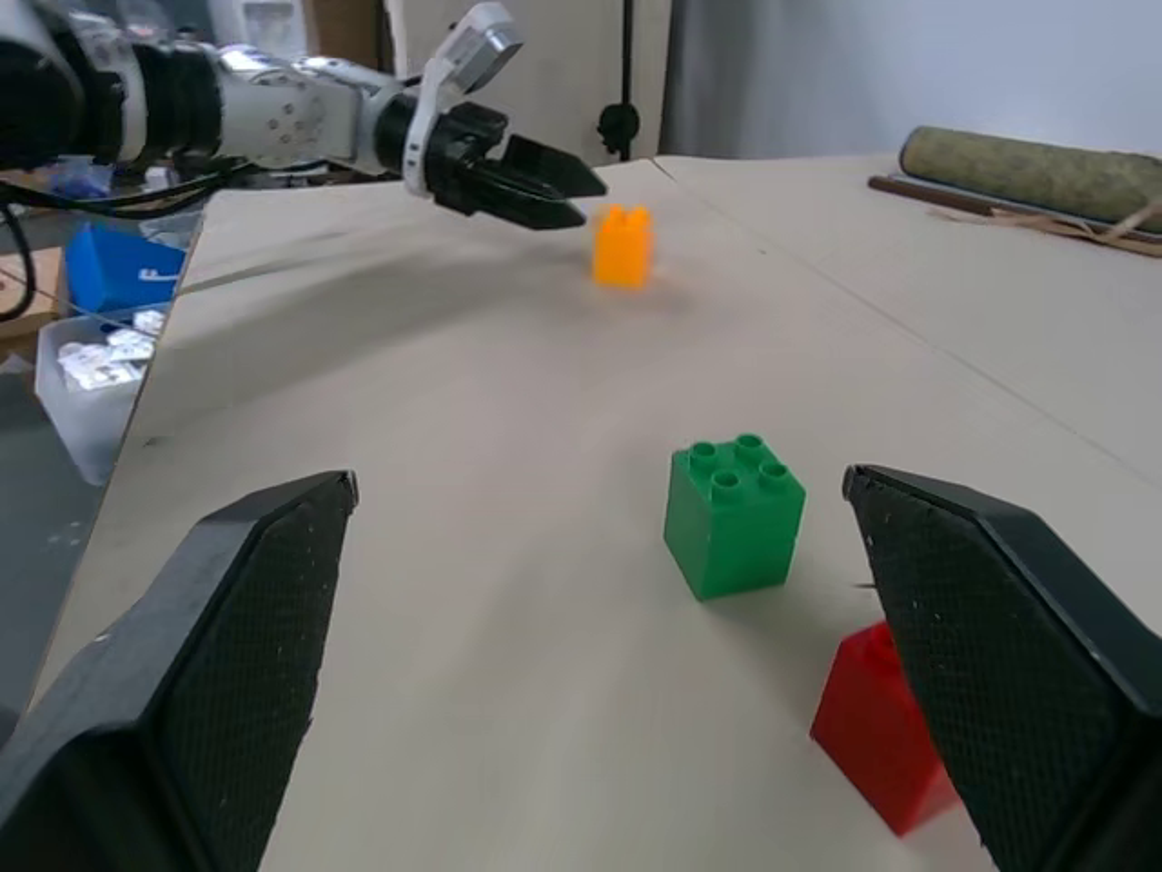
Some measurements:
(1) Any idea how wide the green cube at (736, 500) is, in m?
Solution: The green cube at (736, 500): about 0.048 m.
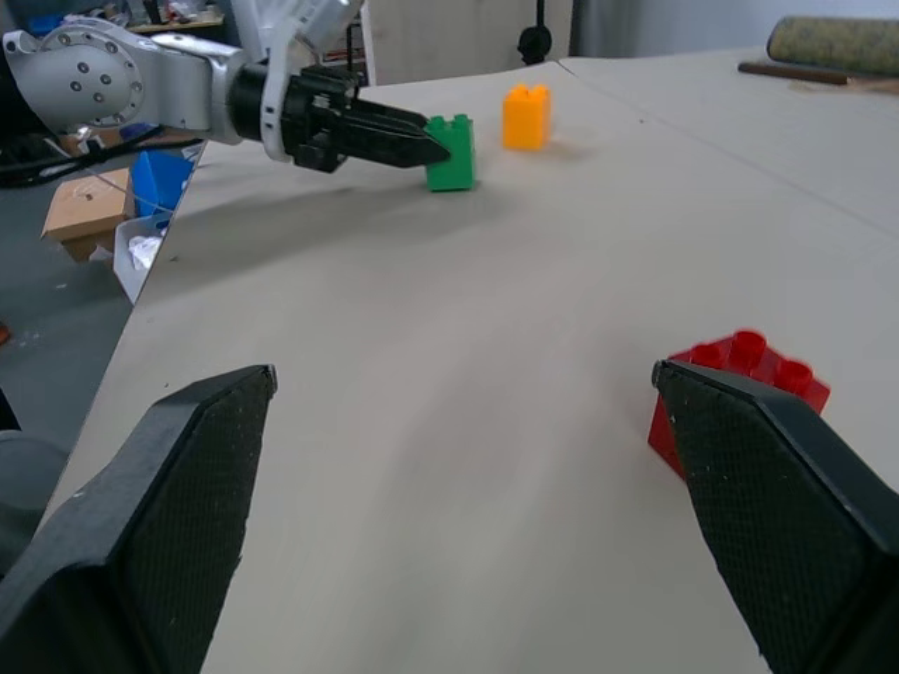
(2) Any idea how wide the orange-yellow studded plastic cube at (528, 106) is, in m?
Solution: The orange-yellow studded plastic cube at (528, 106): about 0.037 m.
